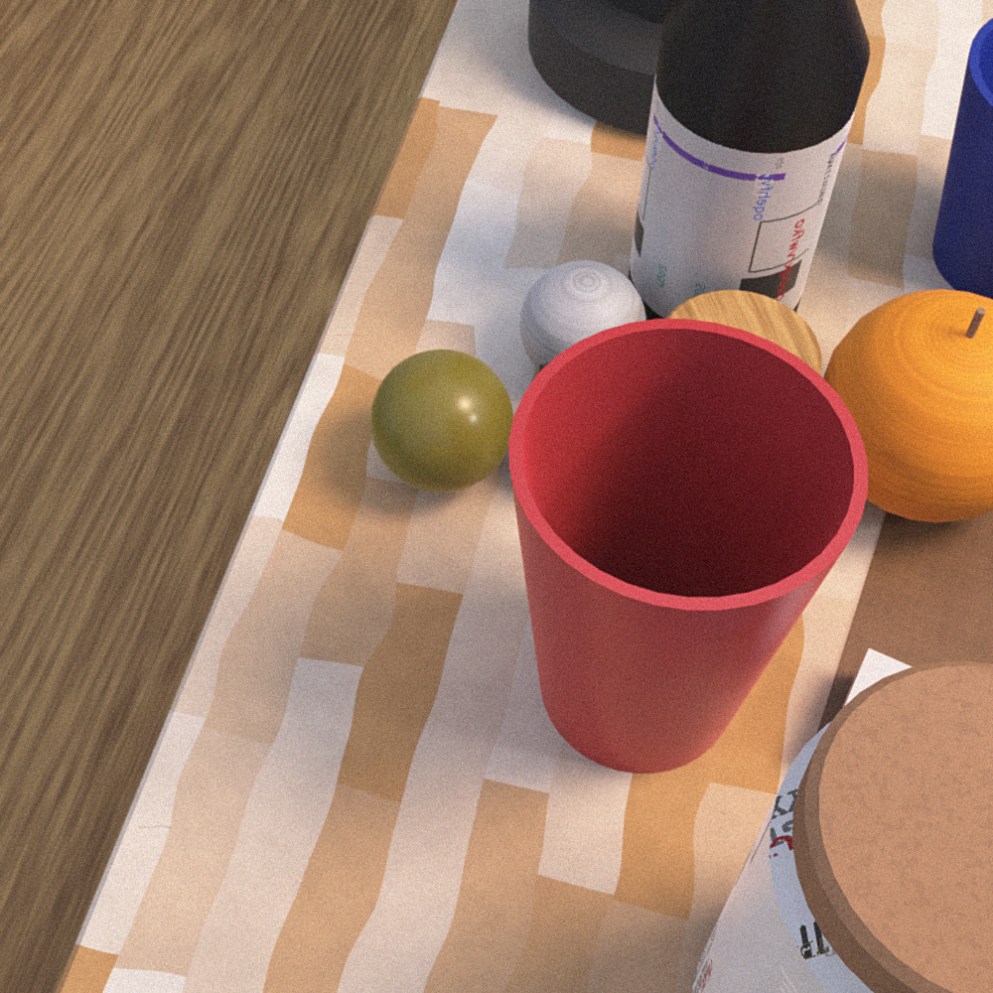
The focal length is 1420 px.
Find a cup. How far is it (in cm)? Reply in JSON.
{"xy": [676, 511], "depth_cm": 37.8}
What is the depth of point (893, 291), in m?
0.485
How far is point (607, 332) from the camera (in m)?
0.328
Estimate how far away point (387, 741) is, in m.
0.388
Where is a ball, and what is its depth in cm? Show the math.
Pixel: (575, 307)
Opposite edges: (520, 330), (629, 280)
Apparent span = sqrt((629 - 520)**2 + (330 - 280)**2) = 120 px
True span ~ 3.7 cm
Distance from the camera = focal length * true span / apparent span = 1420 * 3.7 / 120 = 43.8 cm
